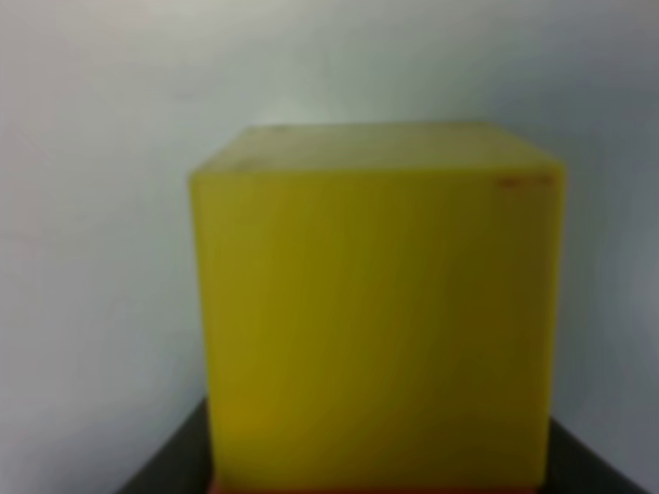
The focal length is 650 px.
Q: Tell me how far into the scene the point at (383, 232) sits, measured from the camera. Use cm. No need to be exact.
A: 8
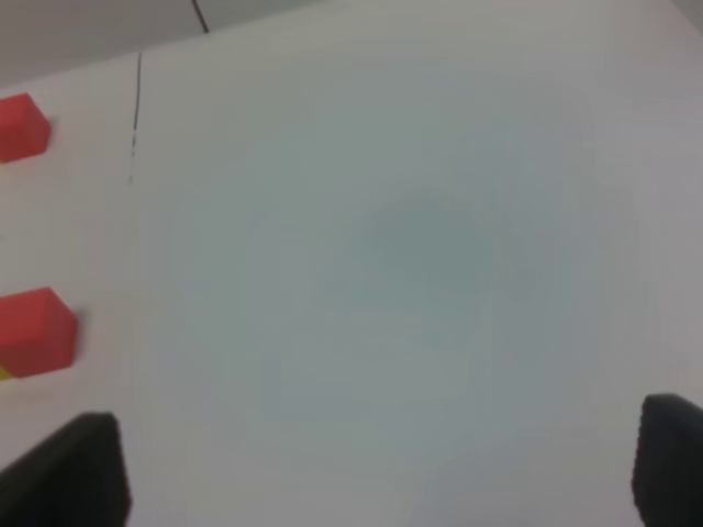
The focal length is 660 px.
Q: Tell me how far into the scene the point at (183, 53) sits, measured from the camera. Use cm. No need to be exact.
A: 60
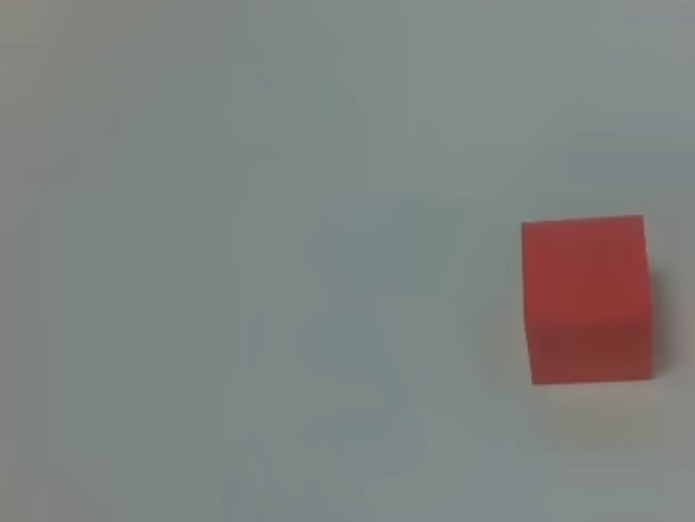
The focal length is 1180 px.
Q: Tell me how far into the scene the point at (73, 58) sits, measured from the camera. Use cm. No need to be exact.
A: 49
